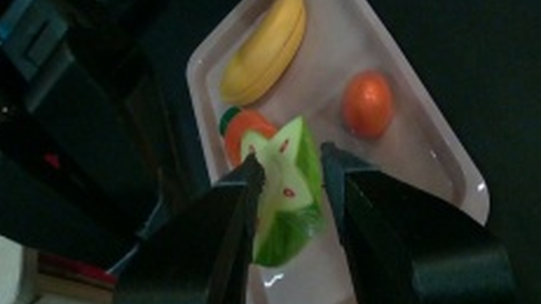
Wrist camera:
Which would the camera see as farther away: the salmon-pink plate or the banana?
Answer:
the banana
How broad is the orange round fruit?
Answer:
That'd be about 0.031 meters.
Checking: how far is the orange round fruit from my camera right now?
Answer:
It's 0.219 meters away.
